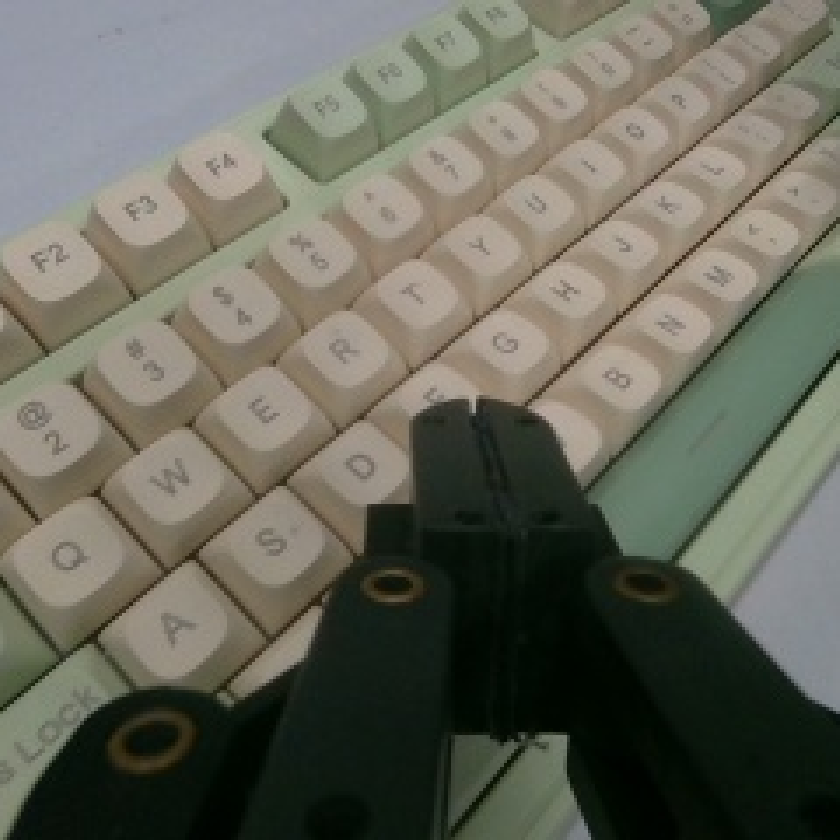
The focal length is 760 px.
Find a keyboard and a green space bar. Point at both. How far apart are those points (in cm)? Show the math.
Keyboard: pixel (586, 211), depth ≈ 16.6 cm
Green space bar: pixel (663, 488), depth ≈ 13.1 cm
Offset in the image plane ≈ 5.8 cm
Depth offset = 16.6 − 13.1 = 3.5 cm
Distance = √(offset in the image plane² + depth offset²) = √(5.8² + 3.5²) = 6.8 cm
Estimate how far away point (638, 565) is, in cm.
7.3
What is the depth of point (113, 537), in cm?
11.4
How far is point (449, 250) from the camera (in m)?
0.151
